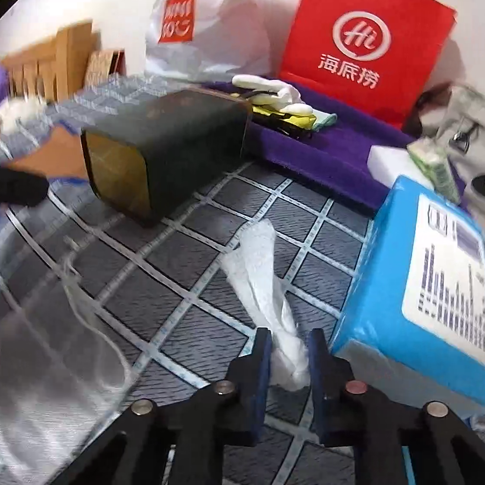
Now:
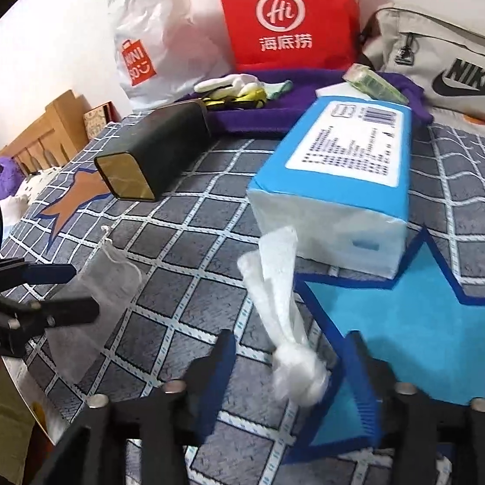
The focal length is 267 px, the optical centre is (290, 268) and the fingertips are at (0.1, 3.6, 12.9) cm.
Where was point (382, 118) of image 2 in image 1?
[470, 247]
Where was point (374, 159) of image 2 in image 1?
[476, 322]
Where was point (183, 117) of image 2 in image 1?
[220, 120]
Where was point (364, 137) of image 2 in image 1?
[465, 280]
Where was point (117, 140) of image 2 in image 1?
[127, 116]
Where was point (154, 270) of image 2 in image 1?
[146, 363]
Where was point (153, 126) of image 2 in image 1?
[179, 115]
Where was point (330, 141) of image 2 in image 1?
[438, 276]
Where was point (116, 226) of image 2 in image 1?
[87, 247]
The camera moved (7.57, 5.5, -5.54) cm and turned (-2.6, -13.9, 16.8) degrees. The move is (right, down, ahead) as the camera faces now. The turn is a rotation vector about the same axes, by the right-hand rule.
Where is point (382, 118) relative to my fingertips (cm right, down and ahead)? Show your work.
Same point in image 1: (470, 247)
Lens distortion: too large to triangulate
Estimated depth ≈ 17.3 cm
Right of the camera ≈ 7.1 cm
Down from the camera ≈ -11.6 cm
Offset = (right, down, depth) - fingertips = (7.1, -11.6, 17.3) - (0.1, 3.6, 12.9) = (7.0, -15.2, 4.4) cm
Would the fingertips close on that exact spot? no
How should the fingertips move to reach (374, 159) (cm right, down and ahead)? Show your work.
Same point in image 1: (476, 322)
Lens distortion: too large to triangulate
Estimated depth ≈ 14.1 cm
Right of the camera ≈ 4.9 cm
Down from the camera ≈ -6.4 cm
Offset = (right, down, depth) - fingertips = (4.9, -6.4, 14.1) - (0.1, 3.6, 12.9) = (4.8, -10.0, 1.2) cm
Would the fingertips close on that exact spot? no
